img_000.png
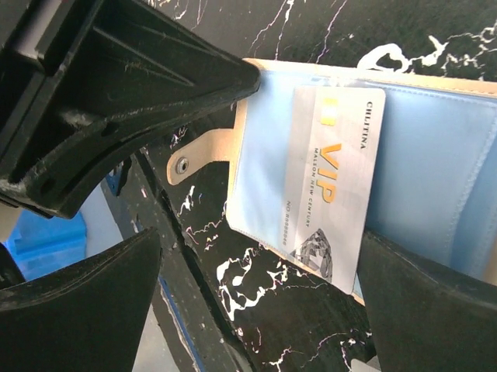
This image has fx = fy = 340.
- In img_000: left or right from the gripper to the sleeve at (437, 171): right
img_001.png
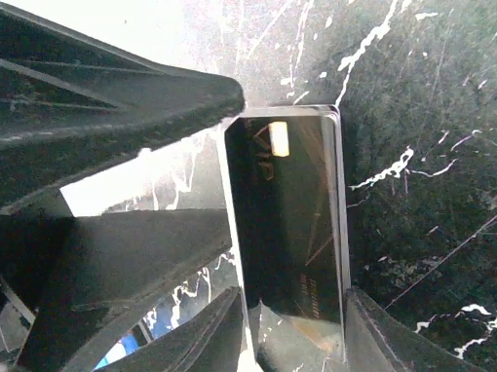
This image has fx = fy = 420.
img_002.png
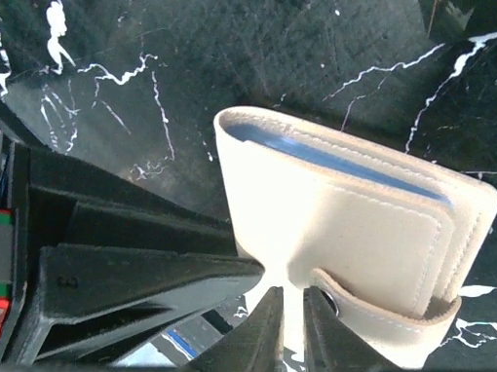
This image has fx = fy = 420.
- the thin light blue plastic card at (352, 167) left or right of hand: right
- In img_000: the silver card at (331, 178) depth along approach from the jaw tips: 0.018 m
